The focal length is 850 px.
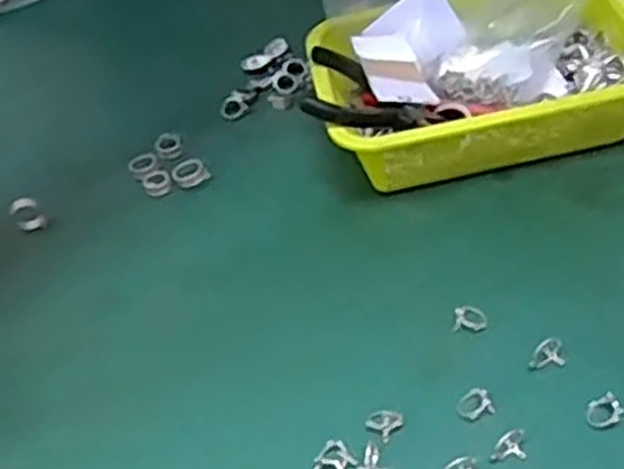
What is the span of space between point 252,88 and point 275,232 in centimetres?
19.5

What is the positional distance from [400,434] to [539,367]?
10.2 cm

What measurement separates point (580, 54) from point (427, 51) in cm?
13.1

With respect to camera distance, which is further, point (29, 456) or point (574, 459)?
point (29, 456)

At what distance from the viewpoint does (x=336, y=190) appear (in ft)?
2.337

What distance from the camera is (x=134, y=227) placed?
722 millimetres

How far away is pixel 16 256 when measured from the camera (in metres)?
0.715

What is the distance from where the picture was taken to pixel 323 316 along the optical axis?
2.070 feet

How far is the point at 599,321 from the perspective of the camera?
1.839 ft

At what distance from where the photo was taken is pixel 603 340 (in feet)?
1.791

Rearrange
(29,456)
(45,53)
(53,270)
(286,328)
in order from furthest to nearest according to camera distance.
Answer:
(45,53) > (53,270) > (286,328) > (29,456)

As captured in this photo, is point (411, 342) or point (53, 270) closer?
point (411, 342)

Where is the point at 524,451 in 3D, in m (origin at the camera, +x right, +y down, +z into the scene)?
(0.127, 0.129, 0.486)

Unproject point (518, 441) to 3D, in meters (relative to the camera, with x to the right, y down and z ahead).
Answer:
(0.123, 0.124, 0.488)

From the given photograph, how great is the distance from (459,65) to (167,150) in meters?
0.267

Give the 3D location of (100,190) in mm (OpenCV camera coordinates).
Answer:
(-179, -36, 757)

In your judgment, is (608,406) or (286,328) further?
(286,328)

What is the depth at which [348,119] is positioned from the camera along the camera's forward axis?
65.4 cm

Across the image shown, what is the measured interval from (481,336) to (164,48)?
50.9cm

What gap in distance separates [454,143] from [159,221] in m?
0.251

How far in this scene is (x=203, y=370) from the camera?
61.7 centimetres

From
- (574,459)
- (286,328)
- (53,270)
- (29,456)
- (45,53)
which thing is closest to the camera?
(574,459)

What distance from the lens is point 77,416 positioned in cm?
59.4
